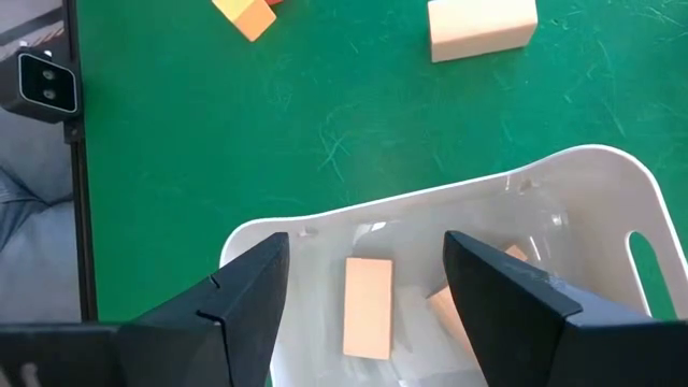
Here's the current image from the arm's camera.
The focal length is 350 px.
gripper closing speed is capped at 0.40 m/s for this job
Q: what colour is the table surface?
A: green
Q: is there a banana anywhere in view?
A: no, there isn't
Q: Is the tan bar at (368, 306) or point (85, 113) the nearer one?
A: The tan bar at (368, 306).
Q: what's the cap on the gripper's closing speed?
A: 0.40 m/s
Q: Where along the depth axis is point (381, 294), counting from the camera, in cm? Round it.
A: 22 centimetres.
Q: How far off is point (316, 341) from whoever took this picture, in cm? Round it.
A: 24 centimetres.
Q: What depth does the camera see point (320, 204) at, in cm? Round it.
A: 25 centimetres.
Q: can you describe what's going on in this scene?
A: a two-fingered black gripper is reaching over a whitish plastic bin with a couple of peach-coloured blocks inside. the bin sits on a scuffed surface, and more blocks are lying outside it near the top of the view. a black device on a dark frame is visible over on the left.
